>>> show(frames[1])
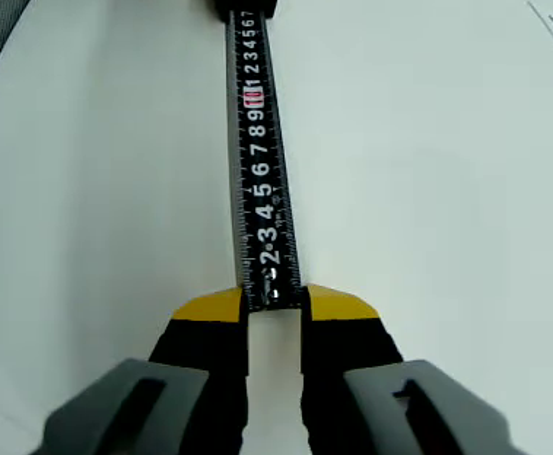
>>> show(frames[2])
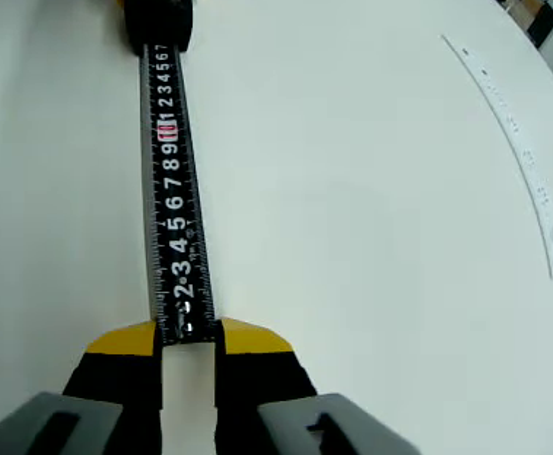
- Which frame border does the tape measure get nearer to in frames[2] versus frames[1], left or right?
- left
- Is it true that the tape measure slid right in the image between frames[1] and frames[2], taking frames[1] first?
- no
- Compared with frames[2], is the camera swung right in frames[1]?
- no
